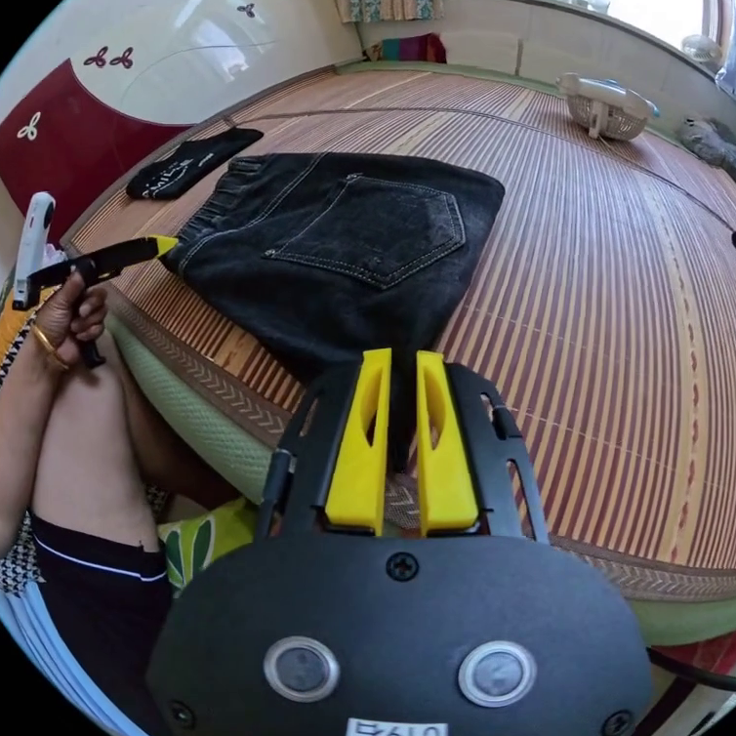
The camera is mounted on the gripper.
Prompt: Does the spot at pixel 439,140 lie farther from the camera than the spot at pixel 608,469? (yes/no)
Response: Yes

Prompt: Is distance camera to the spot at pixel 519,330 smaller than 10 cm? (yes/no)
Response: No

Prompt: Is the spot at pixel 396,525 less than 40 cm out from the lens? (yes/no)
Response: Yes

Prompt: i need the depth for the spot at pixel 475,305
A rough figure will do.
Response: 30 cm

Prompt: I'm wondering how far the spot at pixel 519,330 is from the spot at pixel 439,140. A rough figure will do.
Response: 55 cm

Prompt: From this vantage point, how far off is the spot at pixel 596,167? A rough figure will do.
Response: 40 cm

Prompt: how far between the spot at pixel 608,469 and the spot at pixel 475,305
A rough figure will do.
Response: 24 cm

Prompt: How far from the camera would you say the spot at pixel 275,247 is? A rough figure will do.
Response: 32 cm

